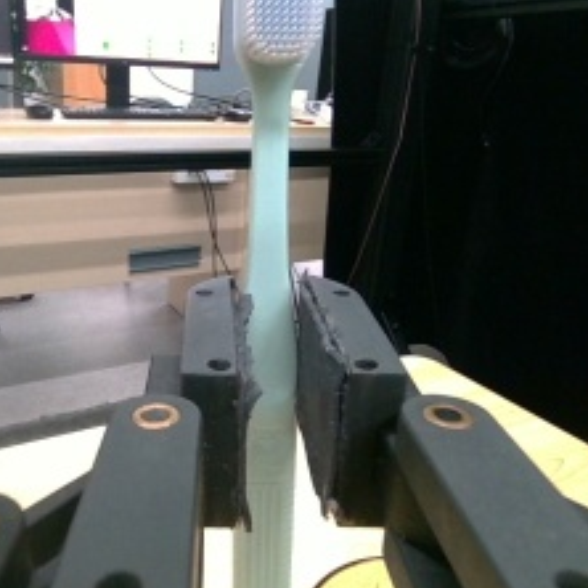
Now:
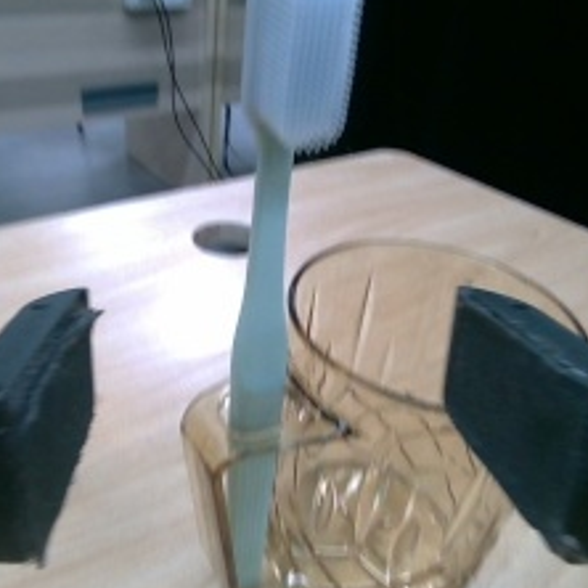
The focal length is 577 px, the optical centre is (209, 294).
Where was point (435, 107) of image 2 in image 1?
[466, 275]
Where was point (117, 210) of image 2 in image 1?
hidden
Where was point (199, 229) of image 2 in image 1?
hidden
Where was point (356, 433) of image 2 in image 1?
out of view
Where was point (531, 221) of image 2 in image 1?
[556, 445]
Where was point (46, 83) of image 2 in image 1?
[98, 246]
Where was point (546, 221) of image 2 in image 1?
[572, 446]
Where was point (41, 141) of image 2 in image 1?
[88, 288]
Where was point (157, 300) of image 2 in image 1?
hidden
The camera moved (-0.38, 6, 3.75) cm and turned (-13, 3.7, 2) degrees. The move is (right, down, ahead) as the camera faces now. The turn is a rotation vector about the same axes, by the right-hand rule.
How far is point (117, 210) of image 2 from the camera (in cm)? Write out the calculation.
In image 1: hidden, so can't triangulate
Depth by eye ≈ 42.6 cm
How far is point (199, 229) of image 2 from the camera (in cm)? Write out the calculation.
In image 1: hidden, so can't triangulate
Depth by eye ≈ 40.7 cm
